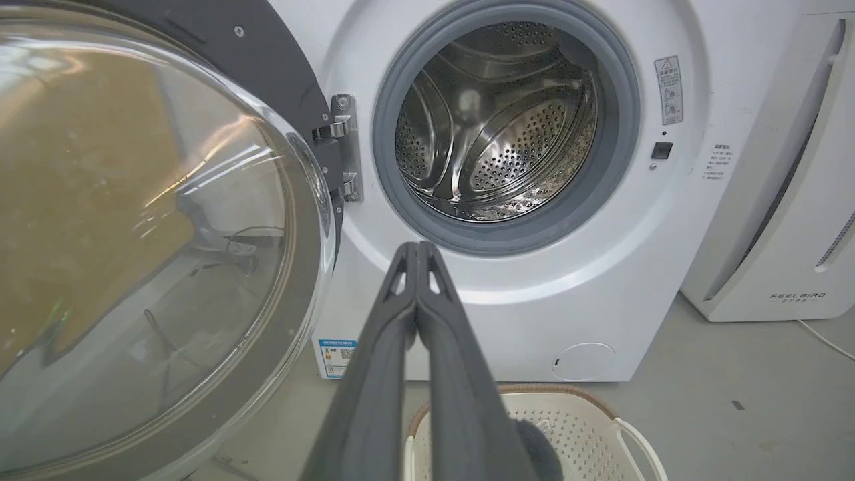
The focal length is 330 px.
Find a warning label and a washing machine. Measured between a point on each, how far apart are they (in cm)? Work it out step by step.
Warning label: pixel (666, 64), depth ≈ 35.9 cm
Washing machine: pixel (449, 91), depth ≈ 72.5 cm
Gap in the image plane ≈ 25.2 cm
Depth gap = 72.5 − 35.9 = 36.6 cm
Distance = √(gap in the image plane² + depth gap²) = √(25.2² + 36.6²) = 44.4 cm
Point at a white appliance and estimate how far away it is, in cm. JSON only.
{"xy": [773, 266], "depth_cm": 66.2}
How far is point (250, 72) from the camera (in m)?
0.257
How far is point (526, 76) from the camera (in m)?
0.684
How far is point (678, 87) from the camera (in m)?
0.370
